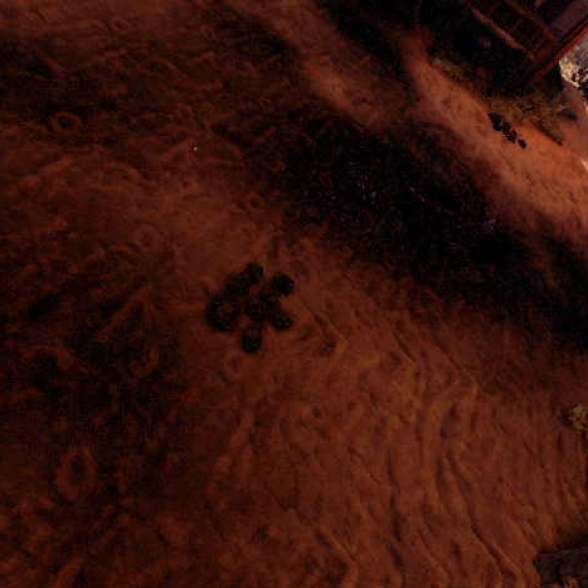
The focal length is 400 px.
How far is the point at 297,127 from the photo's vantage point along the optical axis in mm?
4143

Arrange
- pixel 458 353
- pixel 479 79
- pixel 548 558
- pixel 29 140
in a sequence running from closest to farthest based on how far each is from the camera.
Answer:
pixel 29 140 → pixel 548 558 → pixel 458 353 → pixel 479 79

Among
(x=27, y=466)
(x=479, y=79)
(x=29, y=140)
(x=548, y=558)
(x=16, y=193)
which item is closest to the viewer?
(x=27, y=466)

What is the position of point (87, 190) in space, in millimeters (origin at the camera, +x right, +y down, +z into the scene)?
(-1309, -650, 2512)

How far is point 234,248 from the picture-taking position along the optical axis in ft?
9.53

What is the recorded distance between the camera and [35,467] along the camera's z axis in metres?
1.71

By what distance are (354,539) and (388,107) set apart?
16.9 ft

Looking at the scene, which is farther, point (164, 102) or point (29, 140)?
point (164, 102)

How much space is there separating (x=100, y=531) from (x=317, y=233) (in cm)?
257

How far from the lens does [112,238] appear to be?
2.45 meters

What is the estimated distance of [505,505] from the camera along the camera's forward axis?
120 inches

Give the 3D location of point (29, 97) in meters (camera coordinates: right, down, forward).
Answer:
(-1.76, -1.30, 2.63)

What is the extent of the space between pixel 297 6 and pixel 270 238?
4318 millimetres

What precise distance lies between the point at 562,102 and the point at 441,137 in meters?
7.01

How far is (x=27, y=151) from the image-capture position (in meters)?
2.42

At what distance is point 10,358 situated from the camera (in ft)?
6.09

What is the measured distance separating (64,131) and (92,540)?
2.42 m

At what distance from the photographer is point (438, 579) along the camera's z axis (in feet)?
7.99

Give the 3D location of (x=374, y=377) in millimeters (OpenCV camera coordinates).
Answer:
(590, 617, 2991)

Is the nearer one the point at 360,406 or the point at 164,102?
the point at 360,406

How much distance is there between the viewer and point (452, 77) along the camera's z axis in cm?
766

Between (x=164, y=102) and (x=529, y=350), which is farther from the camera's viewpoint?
(x=529, y=350)

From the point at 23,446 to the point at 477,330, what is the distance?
12.4ft
